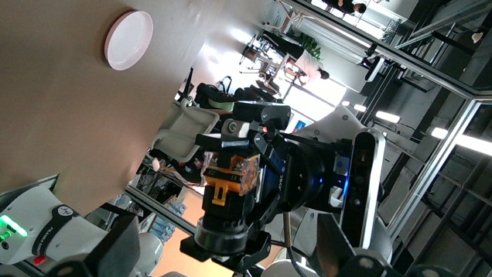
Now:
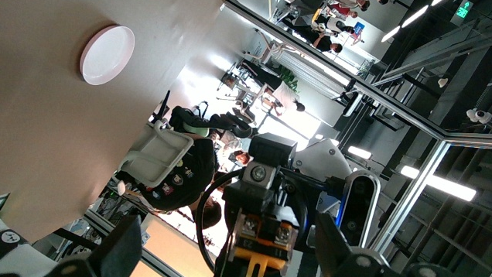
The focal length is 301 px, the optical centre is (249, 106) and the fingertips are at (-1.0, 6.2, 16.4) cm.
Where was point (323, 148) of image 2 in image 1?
[337, 114]
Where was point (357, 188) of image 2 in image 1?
[360, 144]
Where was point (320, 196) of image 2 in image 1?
[337, 160]
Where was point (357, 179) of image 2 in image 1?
[358, 135]
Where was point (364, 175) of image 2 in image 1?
[365, 131]
